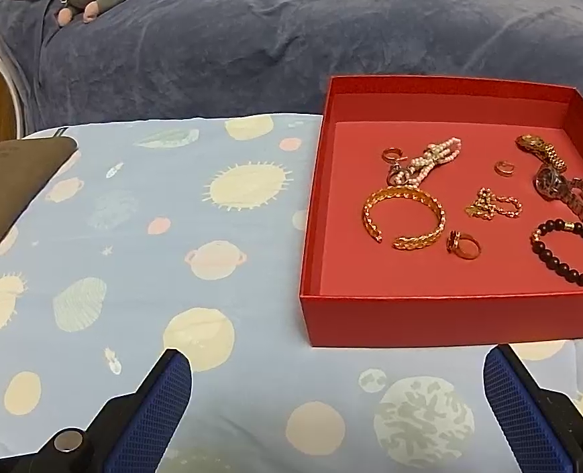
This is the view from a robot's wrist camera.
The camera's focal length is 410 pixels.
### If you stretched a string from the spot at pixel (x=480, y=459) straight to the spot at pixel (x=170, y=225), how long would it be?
0.264 m

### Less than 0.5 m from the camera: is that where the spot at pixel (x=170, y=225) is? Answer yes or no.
yes

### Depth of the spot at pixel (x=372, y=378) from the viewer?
0.209 m

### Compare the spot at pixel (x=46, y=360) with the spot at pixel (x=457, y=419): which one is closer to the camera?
the spot at pixel (x=457, y=419)

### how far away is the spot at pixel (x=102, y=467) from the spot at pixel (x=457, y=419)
0.179 m

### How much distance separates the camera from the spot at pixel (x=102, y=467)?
0.061 m

